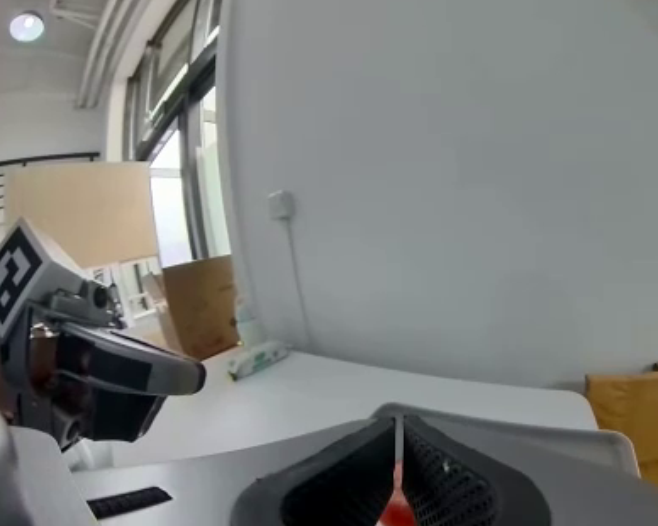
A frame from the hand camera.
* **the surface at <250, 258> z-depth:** 1111 millimetres
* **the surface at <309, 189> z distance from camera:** 836 millimetres
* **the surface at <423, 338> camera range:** 648 millimetres
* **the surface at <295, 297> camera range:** 959 millimetres
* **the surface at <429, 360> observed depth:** 642 millimetres
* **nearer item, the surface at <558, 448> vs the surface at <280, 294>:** the surface at <558, 448>
